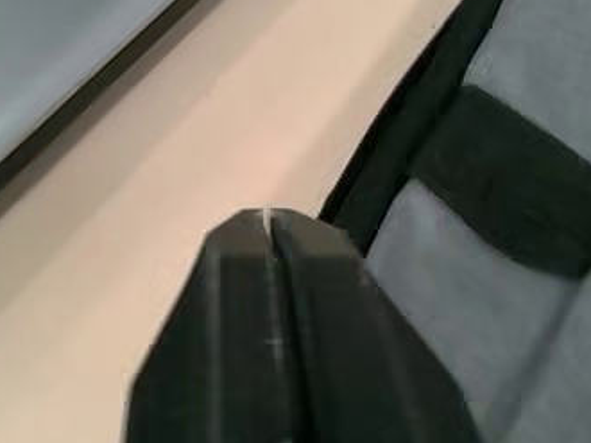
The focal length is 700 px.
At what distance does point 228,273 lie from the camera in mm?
74

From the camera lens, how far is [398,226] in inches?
6.89

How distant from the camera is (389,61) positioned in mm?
236

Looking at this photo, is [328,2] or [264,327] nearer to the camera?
[264,327]

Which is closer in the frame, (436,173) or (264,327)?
(264,327)

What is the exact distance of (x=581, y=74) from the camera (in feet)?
0.699

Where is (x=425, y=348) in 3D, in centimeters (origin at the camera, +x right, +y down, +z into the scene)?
(1.2, 1.2, 7.2)

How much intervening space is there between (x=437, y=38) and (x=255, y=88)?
5.9 cm

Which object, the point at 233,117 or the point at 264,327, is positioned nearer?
the point at 264,327

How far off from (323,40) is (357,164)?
0.062 metres

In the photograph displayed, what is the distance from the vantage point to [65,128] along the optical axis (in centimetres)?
21.1

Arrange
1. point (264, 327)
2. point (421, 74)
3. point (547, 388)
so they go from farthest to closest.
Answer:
point (421, 74) → point (547, 388) → point (264, 327)

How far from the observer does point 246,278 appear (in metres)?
0.074

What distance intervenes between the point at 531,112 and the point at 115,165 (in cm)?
11.9

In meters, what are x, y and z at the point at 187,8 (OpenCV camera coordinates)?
(-0.038, -0.075, 0.242)

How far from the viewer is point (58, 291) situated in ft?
0.607

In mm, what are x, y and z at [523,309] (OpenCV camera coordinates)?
(51, 20, 170)

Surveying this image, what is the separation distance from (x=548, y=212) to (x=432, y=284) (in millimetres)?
38

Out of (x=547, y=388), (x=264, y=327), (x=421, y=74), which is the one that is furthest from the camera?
(x=421, y=74)

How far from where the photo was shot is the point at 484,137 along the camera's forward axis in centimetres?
19.2

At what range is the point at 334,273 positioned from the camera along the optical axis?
0.250ft

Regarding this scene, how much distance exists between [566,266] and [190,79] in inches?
4.85

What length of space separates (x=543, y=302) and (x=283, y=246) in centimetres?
10.9
